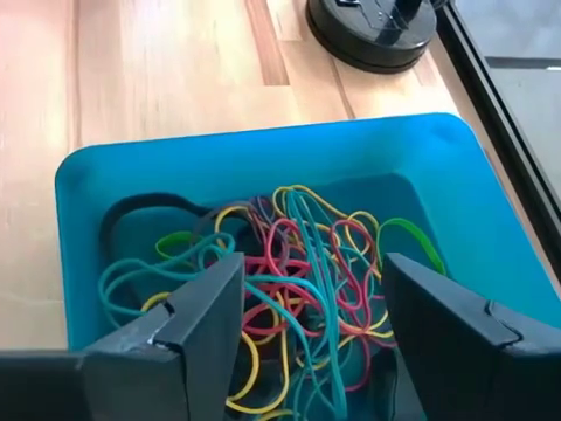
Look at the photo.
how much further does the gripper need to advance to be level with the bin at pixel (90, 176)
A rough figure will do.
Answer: About 0.10m, forward only.
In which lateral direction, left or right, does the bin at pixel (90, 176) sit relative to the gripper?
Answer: Left, no doubt.
